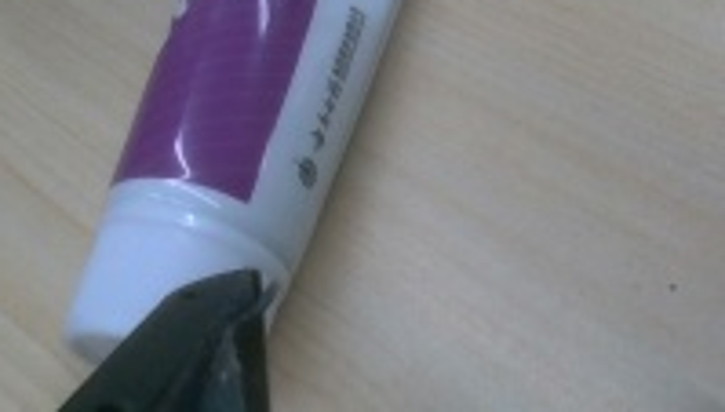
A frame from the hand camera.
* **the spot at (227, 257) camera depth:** 4.5 inches
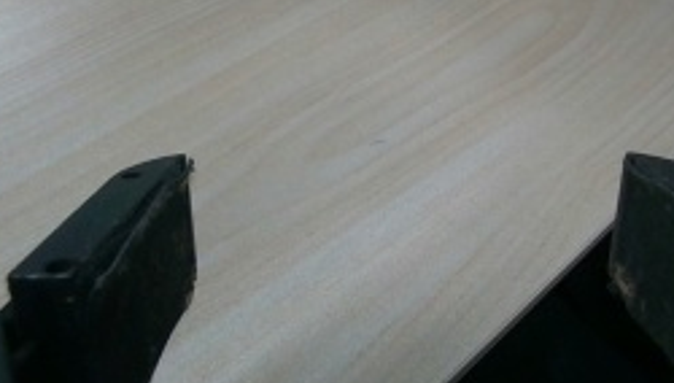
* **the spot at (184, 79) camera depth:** 7.0 inches
